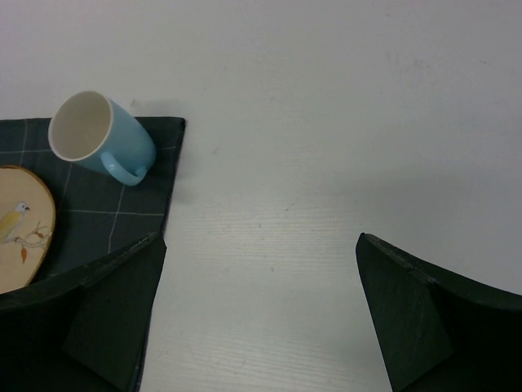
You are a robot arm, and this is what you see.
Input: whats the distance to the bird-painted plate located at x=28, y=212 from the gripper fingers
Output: 43.9 cm away.
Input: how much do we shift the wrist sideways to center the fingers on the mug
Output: Maybe 19.5 cm to the left.
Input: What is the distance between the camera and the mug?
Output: 37.9 cm, roughly.
